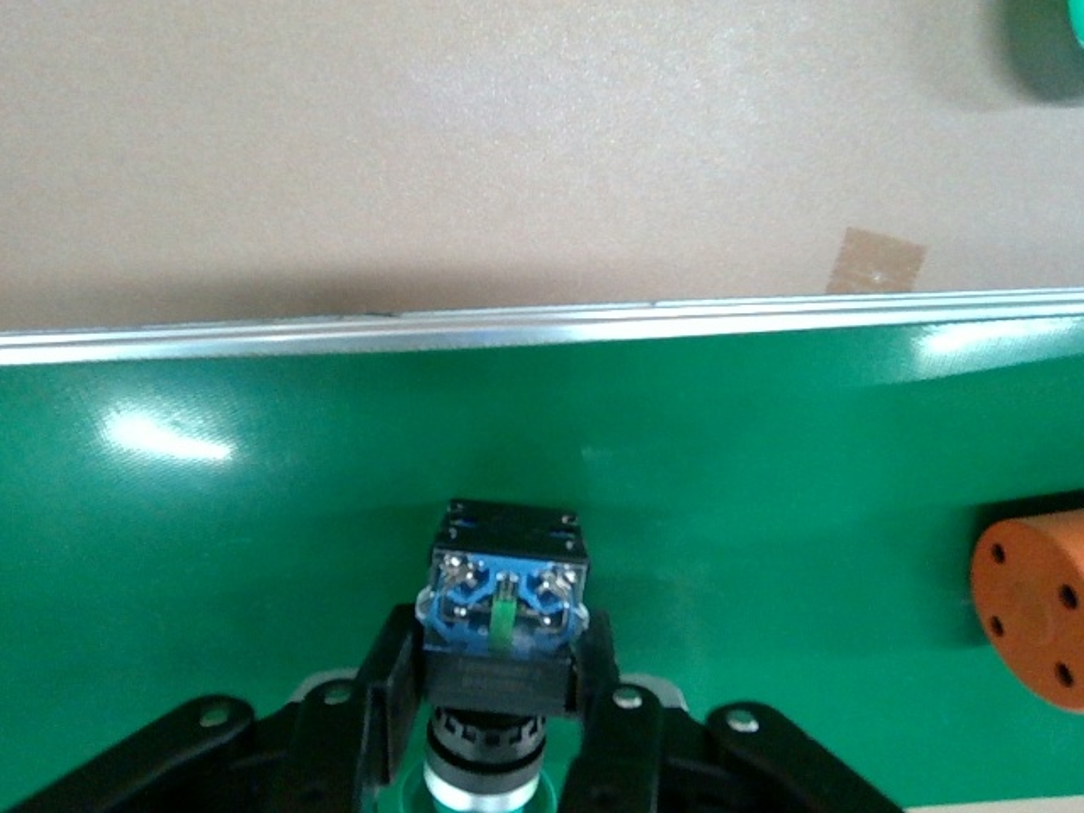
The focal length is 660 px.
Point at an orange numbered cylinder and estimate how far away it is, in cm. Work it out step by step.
Location: (1028, 559)
Edges: (1027, 519), (1027, 685)
Span in the image = 685 − 519 = 166 px
Actual span ≈ 4.2 cm
Distance from the camera = focal length × actual span ÷ span in the image = 660 × 4.2 ÷ 166 = 16.7 cm
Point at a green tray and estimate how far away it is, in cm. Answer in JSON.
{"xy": [215, 520], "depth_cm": 15.3}
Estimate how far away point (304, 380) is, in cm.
14.4
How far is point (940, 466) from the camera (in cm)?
16.1
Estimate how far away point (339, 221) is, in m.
0.201
